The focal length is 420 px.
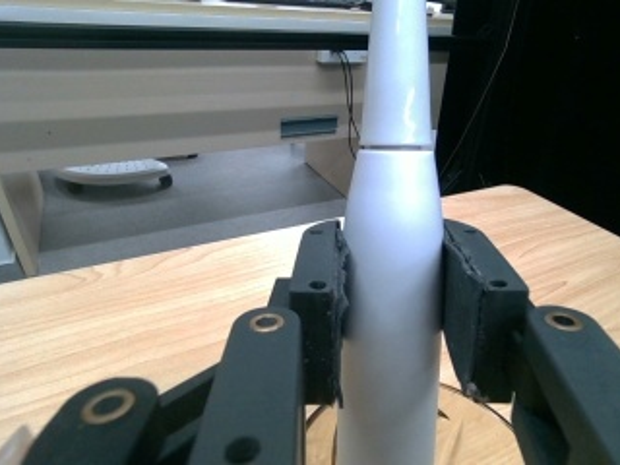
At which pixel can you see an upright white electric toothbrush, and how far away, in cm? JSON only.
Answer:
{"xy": [392, 262], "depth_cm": 9.1}

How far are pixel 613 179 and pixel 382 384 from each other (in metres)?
1.310

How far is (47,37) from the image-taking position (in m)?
0.794

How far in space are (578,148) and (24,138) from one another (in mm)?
1514

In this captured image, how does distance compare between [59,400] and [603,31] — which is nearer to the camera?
[59,400]

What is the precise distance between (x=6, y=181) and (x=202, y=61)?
2.021 feet

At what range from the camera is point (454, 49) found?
3.884 feet

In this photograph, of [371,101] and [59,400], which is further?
[59,400]

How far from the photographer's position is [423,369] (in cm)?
9.6

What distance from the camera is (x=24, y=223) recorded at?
1273mm

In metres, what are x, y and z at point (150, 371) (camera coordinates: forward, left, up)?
(0.271, 0.099, -0.086)

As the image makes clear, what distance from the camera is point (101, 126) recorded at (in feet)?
3.840

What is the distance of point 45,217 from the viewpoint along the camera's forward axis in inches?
60.19

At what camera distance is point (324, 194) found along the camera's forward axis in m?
1.764

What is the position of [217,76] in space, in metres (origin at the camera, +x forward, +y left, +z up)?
(1.223, 0.259, 0.445)

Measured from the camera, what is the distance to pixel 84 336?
0.295 meters

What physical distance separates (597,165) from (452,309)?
132.4 cm
